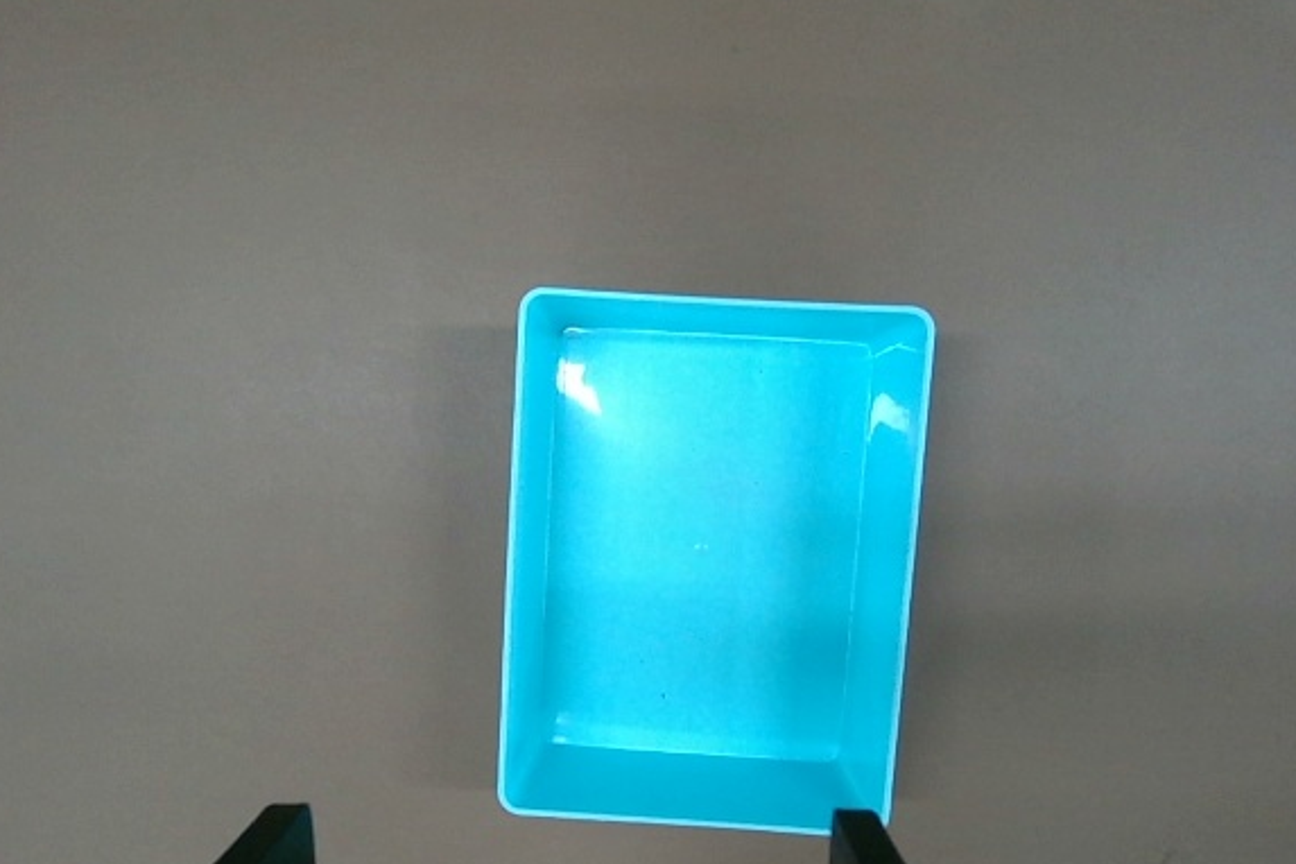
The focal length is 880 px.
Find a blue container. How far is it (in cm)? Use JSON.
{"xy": [718, 489], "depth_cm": 62.0}
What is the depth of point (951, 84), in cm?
58.8
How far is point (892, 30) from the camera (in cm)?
58.6
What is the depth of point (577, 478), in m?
0.62
